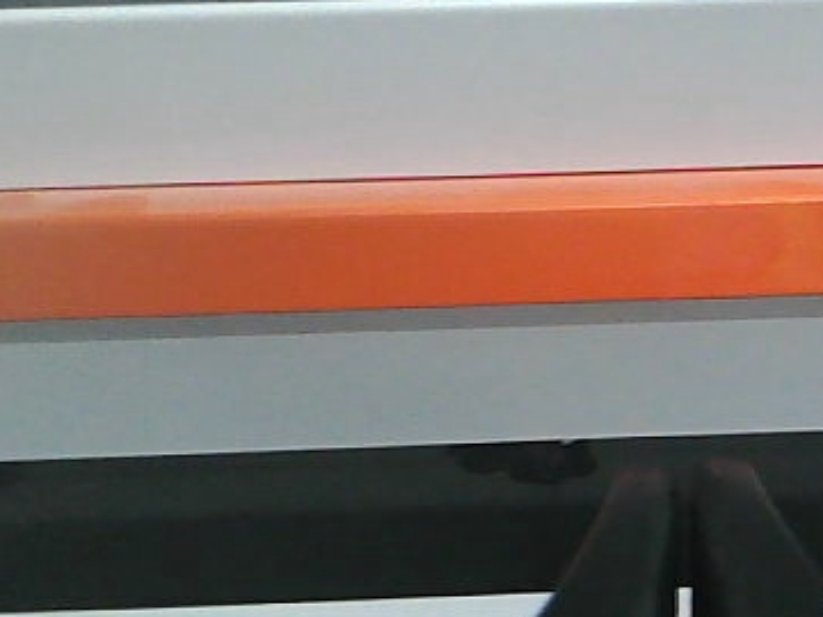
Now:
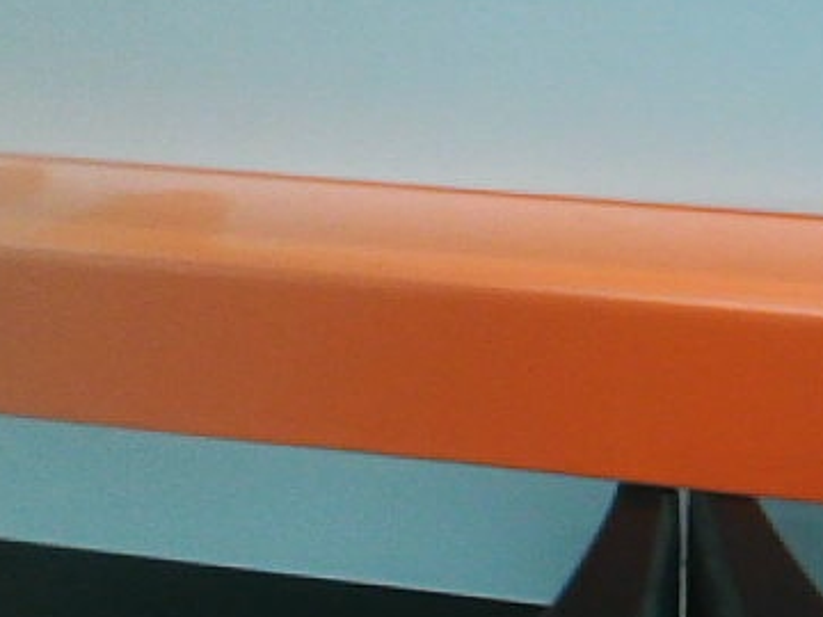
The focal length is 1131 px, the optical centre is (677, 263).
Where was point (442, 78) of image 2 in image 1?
[260, 97]
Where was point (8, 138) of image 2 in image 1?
[0, 159]
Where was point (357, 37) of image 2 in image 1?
[211, 79]
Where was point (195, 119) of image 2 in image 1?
[117, 136]
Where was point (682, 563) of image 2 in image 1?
on the gripper
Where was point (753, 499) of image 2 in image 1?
on the gripper
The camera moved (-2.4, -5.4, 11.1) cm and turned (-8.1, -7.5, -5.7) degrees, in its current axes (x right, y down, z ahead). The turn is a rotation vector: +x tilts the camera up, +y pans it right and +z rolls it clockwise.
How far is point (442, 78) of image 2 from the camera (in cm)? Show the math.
Same point in image 1: (260, 97)
Lens distortion: small
Without the rotation = (260, 97) rotated by (8.1, 7.5, 5.7) degrees = (437, -95)
Parallax in y = -95 − 78 = -173 px
Pixels from centre = -95 − 263 = -358 px
Depth = (focal length × move down − pixels from centre × move ahead) / parallax = (1131 × (-5.4) − (-358) × 11.1) / (-173) = (-6107.4 − (-3973.8)) / (-173) = -2133.6 / (-173) = 12.3 cm
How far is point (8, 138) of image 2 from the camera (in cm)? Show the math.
Same point in image 1: (0, 159)
Lens distortion: small
Without the rotation = (0, 159) rotated by (8.1, 7.5, 5.7) degrees = (193, -51)
Parallax in y = -51 − 138 = -189 px
Pixels from centre = -51 − 263 = -314 px
Depth = (focal length × move down − pixels from centre × move ahead) / parallax = (1131 × (-5.4) − (-314) × 11.1) / (-189) = (-6107.4 − (-3485.4)) / (-189) = -2622 / (-189) = 13.9 cm
